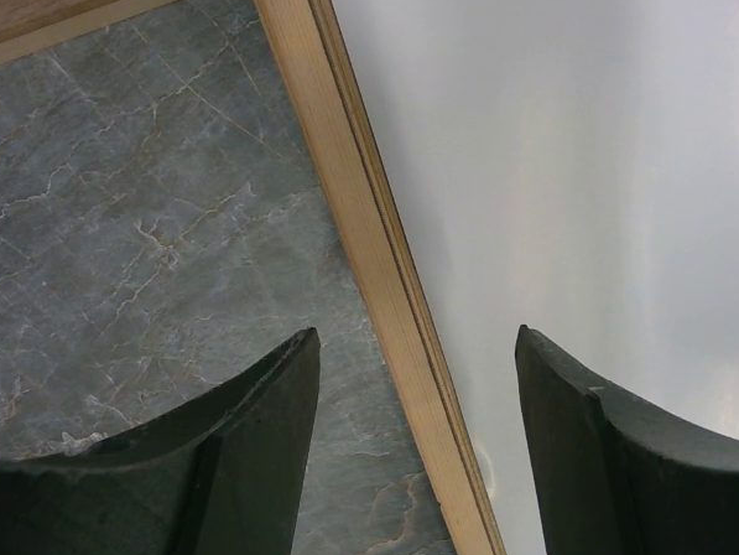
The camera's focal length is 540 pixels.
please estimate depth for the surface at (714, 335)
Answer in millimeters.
Estimated at 221 mm.
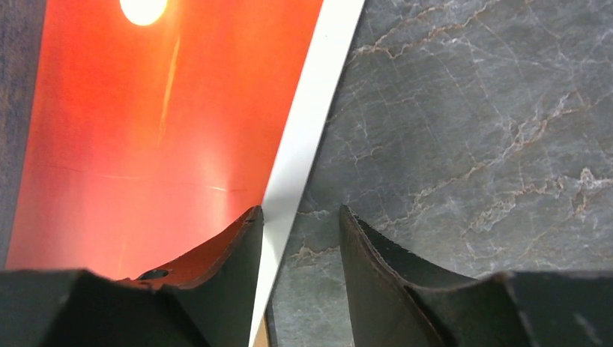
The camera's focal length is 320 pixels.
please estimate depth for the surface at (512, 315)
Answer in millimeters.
Estimated at 32 mm.
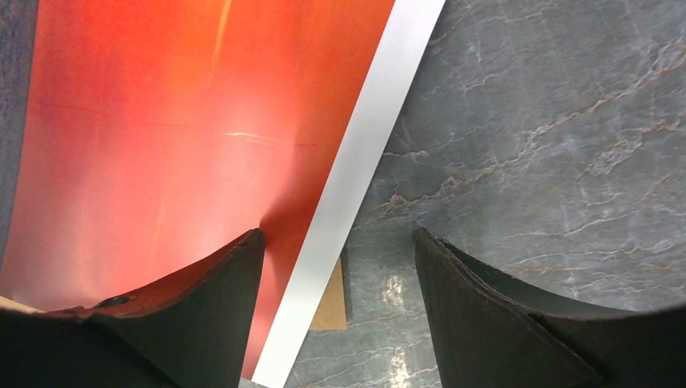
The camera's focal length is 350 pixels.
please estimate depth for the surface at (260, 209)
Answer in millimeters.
Estimated at 152 mm.
